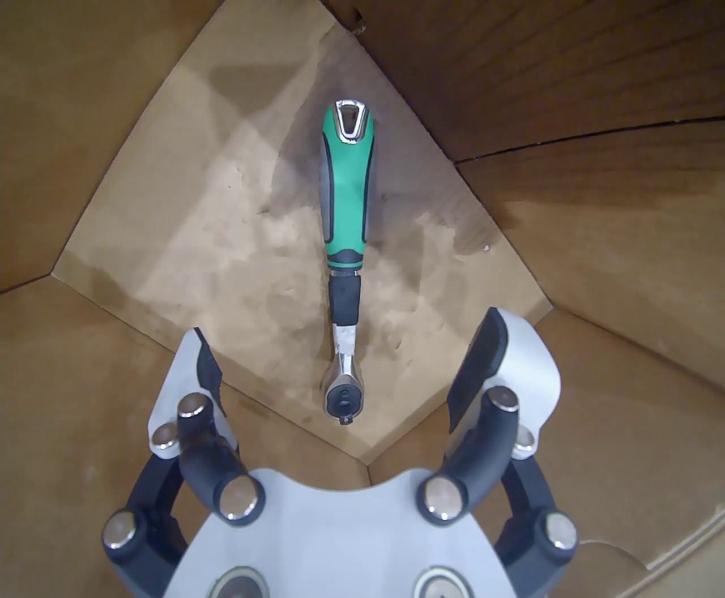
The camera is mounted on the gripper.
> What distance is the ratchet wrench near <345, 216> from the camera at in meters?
0.146m
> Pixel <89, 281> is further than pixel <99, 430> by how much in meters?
0.042m
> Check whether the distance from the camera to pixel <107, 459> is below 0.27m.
yes
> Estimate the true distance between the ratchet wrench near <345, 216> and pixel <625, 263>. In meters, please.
0.132m
